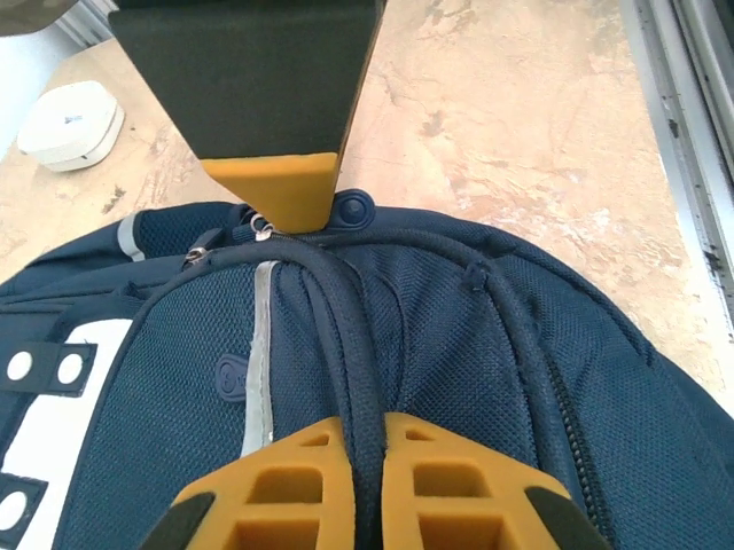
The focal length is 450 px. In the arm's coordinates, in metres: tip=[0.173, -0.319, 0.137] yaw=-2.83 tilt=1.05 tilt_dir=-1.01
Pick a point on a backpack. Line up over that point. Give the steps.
Backpack: at (227, 327)
Going straight down, the gripper lands at: (372, 441)
Error right in the picture ≈ -0.037 m
Error up in the picture ≈ 0.029 m
Picture right, in the arm's axes = (cos(yaw), sin(yaw)) = (cos(-2.83), sin(-2.83)) = (-0.952, -0.307)
Picture up, in the arm's axes = (-sin(yaw), cos(yaw)) = (0.307, -0.952)
Move = error right × picture right + error up × picture up = -0.037 × (-0.952, -0.307) + 0.029 × (0.307, -0.952) = (0.044, -0.016) m
New position = tip + move = (0.173, -0.319) + (0.044, -0.016) = (0.217, -0.335) m
Length of the move = √(0.044² + (-0.016)²) = 0.047 m
Lined up before the move (within 0.02 m)? 0.047 ≥ 0.02, so no
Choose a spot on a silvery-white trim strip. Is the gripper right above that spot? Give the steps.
Silvery-white trim strip: at (258, 409)
Going straight down, the gripper lands at: (372, 441)
Error right in the picture ≈ -0.028 m
Error up in the picture ≈ 0.008 m
Picture right, in the arm's axes = (cos(yaw), sin(yaw)) = (cos(-2.83), sin(-2.83)) = (-0.952, -0.307)
Picture up, in the arm's axes = (-sin(yaw), cos(yaw)) = (0.307, -0.952)
Move = error right × picture right + error up × picture up = -0.028 × (-0.952, -0.307) + 0.008 × (0.307, -0.952) = (0.029, 0.001) m
New position = tip + move = (0.173, -0.319) + (0.029, 0.001) = (0.202, -0.318) m
Length of the move = √(0.029² + 0.001²) = 0.029 m
Lined up (within 0.02 m)? 0.029 ≥ 0.02, so no
